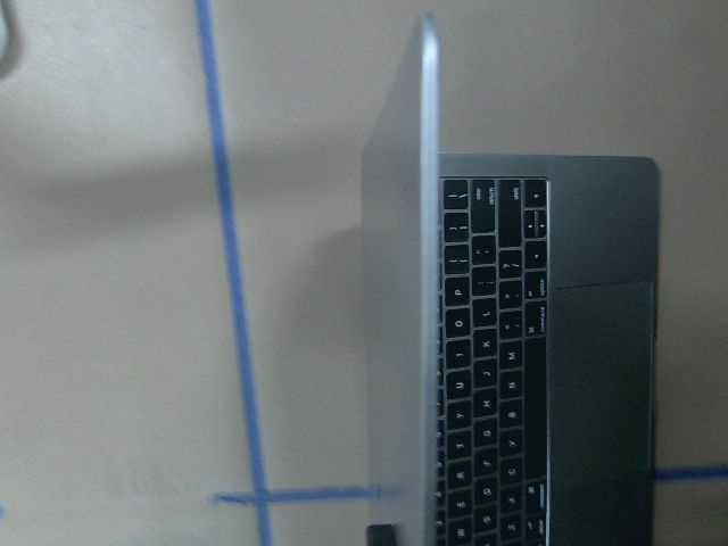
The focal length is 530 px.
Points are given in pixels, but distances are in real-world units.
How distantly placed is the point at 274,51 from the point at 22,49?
0.18 metres

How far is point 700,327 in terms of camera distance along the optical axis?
0.37 meters

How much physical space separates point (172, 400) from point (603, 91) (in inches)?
14.98

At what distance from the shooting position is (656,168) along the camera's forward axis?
36.4 cm

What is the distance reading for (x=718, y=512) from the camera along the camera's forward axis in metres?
0.38

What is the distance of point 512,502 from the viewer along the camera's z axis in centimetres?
38.2

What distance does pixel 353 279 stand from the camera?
15.01 inches

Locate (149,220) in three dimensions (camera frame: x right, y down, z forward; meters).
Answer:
(-0.157, -0.041, 0.386)

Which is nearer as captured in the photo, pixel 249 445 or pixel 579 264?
pixel 579 264

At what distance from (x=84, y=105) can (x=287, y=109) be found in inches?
5.82

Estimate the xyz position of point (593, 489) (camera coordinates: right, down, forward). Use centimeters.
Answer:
(16.5, 15.4, 38.2)

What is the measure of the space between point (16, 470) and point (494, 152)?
0.43 meters

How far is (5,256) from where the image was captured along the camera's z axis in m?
0.39

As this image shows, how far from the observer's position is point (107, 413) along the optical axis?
401mm

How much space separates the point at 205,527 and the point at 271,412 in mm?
106

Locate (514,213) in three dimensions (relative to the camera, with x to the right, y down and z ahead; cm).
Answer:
(10.4, -4.3, 36.6)

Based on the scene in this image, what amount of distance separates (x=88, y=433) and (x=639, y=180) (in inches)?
17.48

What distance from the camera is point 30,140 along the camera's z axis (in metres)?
0.39

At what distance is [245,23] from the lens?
1.215 ft
